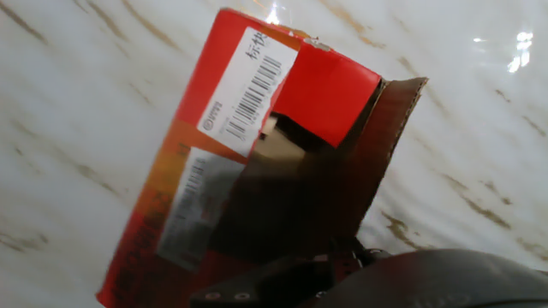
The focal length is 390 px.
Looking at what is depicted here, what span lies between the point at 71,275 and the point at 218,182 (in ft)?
0.871

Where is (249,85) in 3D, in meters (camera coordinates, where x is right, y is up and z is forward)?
(-0.019, 0.045, 0.250)

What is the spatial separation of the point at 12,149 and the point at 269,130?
0.263 m

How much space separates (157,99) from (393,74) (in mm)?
246

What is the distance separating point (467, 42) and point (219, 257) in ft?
1.100

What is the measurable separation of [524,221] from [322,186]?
0.295m

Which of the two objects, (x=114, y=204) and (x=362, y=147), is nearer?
(x=362, y=147)

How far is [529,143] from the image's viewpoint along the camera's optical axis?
17.11 inches

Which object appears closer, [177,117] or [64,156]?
[177,117]

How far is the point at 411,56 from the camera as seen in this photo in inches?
16.09

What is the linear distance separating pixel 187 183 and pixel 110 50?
20.6 cm

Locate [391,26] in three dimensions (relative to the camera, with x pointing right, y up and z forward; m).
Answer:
(0.116, 0.133, 0.403)

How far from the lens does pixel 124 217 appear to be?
0.408 metres

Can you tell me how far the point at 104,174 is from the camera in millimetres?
400

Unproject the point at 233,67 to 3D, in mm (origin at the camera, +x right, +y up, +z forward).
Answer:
(-30, 57, 251)

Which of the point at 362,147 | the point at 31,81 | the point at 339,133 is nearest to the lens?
the point at 362,147

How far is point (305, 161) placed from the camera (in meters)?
0.396

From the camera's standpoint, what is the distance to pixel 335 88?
273 mm

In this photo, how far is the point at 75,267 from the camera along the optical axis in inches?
16.21

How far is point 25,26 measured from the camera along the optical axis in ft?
1.228

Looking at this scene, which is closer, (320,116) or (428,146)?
(320,116)

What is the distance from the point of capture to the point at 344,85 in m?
0.271

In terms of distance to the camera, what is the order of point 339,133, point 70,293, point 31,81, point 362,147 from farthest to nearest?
point 70,293 > point 31,81 > point 339,133 > point 362,147
